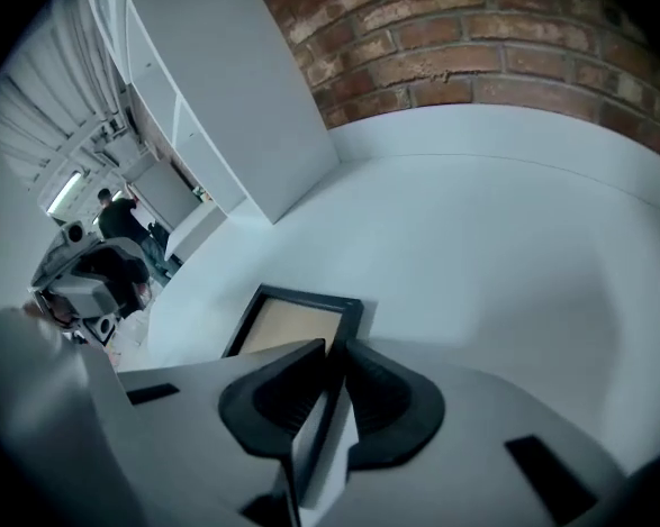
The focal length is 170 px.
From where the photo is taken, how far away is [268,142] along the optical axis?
9.30 inches

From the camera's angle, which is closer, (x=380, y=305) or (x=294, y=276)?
(x=380, y=305)

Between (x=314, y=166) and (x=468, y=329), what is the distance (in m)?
0.356

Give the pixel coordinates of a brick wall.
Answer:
(480, 38)

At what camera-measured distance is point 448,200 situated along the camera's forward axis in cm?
16.6

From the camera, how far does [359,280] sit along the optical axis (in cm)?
15.5

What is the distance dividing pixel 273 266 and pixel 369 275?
0.423 feet

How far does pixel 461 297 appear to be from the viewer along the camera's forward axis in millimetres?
107

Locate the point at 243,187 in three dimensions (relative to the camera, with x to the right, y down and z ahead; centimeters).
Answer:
(-13.6, -11.9, 23.6)

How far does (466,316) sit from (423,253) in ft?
0.216

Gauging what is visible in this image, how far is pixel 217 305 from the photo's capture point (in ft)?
0.737

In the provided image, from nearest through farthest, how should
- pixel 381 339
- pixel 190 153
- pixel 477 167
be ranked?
pixel 381 339 < pixel 477 167 < pixel 190 153

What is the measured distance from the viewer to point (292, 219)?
0.276m

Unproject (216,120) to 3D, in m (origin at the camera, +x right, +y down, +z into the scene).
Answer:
(-0.162, -0.200, 0.170)

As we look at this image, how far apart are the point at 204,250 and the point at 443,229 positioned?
20.35 inches

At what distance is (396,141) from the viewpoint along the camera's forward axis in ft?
0.854

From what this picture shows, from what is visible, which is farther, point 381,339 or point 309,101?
point 309,101

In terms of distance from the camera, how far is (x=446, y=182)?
184mm
